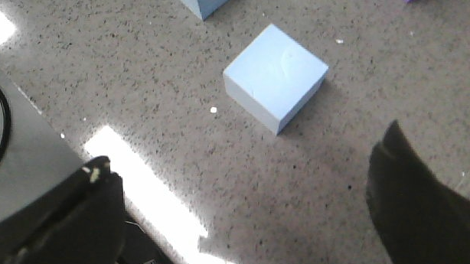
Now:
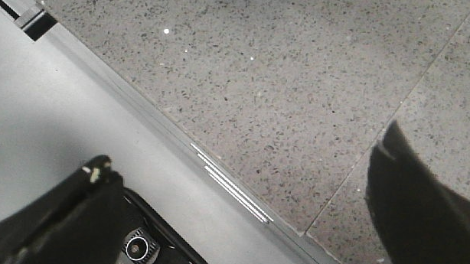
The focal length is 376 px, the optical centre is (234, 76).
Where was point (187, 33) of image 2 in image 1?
[194, 173]
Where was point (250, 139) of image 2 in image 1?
out of view
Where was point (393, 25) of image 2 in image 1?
hidden
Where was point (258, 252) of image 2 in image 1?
out of view
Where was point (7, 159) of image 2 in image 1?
[32, 179]
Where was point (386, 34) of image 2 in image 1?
hidden
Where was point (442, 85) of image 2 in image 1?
hidden
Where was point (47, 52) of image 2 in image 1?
hidden
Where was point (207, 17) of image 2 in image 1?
[214, 157]
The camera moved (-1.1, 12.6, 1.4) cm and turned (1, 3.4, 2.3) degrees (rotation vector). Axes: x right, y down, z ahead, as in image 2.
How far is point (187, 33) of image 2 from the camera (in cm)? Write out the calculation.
Same point in image 1: (194, 173)
Lens distortion: small
With the camera's turn undone = (194, 173) rotated by (-1, -3.4, -2.3) degrees = (175, 183)
Disparity in y = 183 - 33 = 150 px
Pixels from centre = 183 - 76 = 107 px
Depth = (focal length * move down - pixels from centre * move ahead) / disparity = (376 * 12.6 - 107 * 1.4) / 150 = (4737.6 - 149.8) / 150 = 4587.8 / 150 = 30.6 cm
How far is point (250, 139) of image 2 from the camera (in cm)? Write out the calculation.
Same point in image 1: out of view, so can't triangulate
Depth by eye ≈ 27.5 cm
